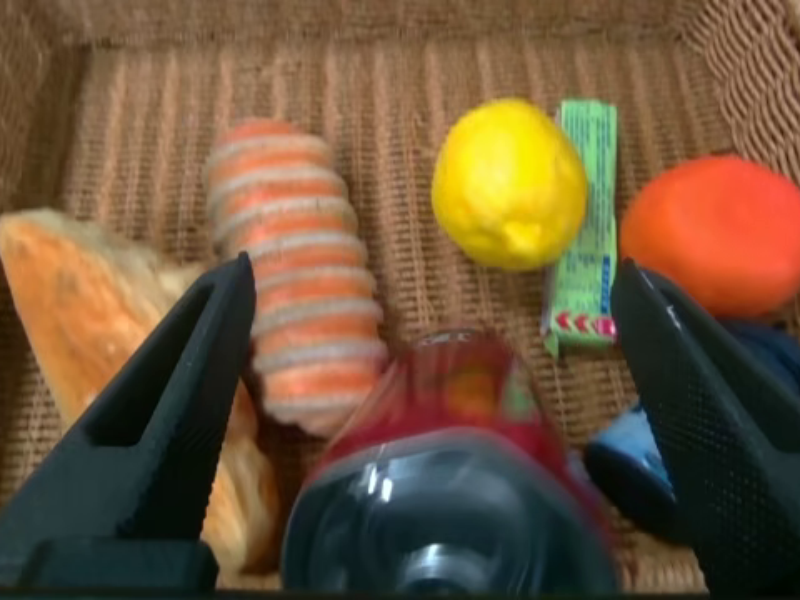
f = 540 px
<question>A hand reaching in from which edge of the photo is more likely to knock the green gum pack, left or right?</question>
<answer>right</answer>
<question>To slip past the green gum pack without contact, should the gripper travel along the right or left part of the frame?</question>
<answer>left</answer>
